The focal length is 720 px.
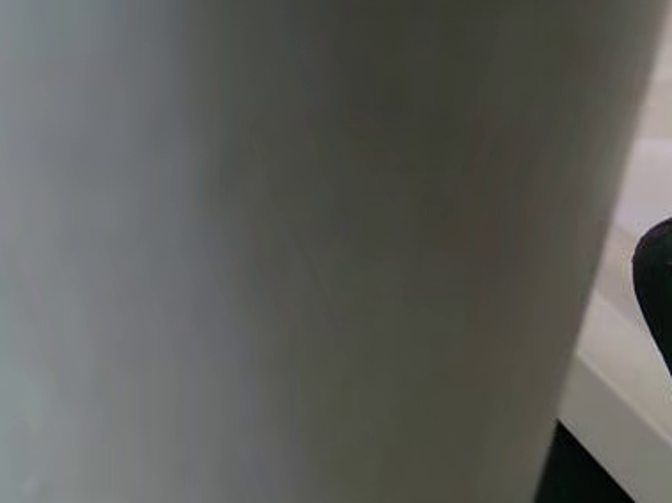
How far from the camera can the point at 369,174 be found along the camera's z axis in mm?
48

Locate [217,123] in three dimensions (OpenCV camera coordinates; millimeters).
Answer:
(-8, -8, 47)

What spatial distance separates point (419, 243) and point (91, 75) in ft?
0.09

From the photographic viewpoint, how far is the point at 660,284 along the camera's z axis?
8.7cm

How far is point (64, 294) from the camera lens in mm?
55

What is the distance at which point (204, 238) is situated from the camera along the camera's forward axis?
0.161 ft

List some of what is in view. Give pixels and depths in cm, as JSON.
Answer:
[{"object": "leg", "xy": [282, 211], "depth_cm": 4.8}]

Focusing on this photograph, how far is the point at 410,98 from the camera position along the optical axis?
0.157 feet

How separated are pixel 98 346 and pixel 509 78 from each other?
3.7cm

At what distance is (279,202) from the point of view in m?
0.05

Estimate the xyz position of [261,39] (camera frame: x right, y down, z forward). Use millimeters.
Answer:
(-5, -14, 45)

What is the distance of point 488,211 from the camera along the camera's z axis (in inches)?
2.23

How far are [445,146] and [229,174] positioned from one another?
15 mm

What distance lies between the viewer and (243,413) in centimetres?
5.5
